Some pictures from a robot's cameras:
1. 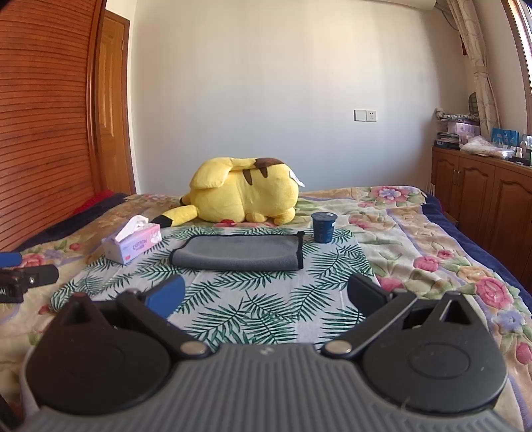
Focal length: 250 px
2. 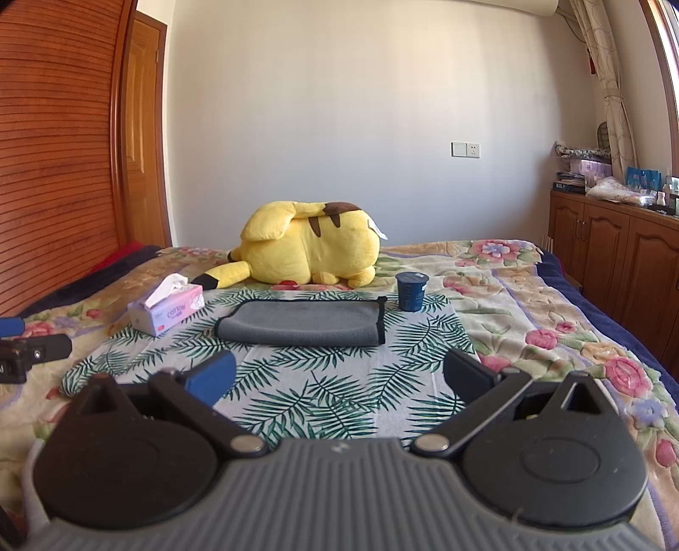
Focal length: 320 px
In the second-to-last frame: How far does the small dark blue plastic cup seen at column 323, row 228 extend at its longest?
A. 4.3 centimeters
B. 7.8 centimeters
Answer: B
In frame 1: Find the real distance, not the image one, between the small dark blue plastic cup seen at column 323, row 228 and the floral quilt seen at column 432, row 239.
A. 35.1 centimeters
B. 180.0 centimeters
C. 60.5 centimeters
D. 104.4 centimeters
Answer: A
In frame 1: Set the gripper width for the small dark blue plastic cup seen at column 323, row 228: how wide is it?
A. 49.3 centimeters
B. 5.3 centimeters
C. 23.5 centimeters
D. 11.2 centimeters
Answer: B
